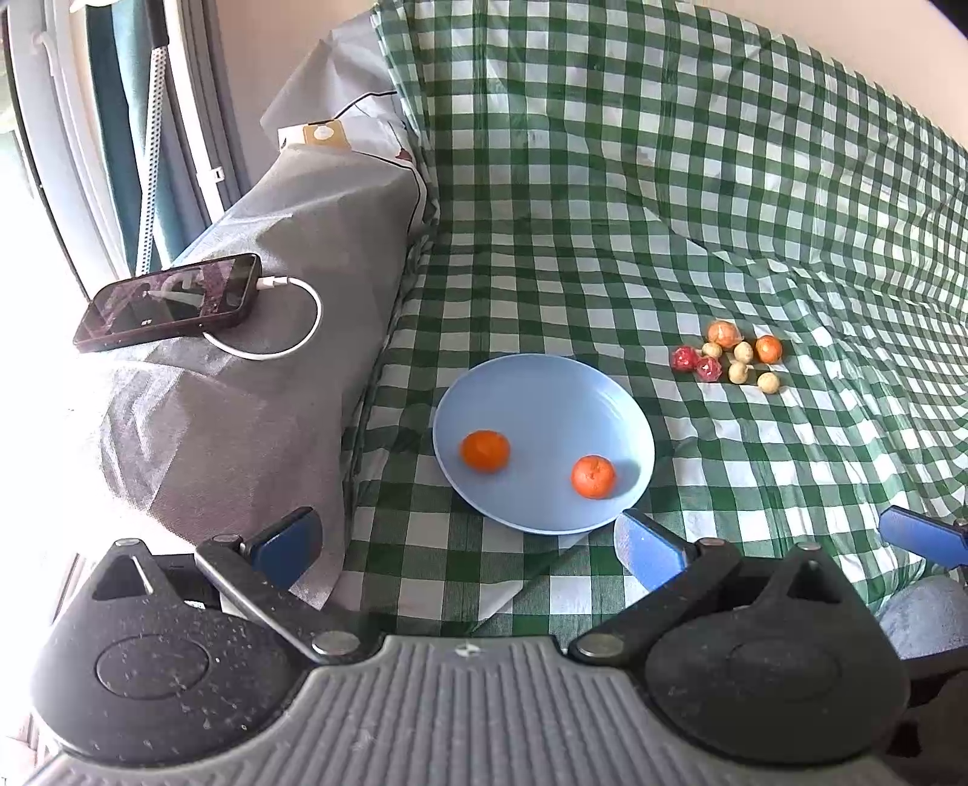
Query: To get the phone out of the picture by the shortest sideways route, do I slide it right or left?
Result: left
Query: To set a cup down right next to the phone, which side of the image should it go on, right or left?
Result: left
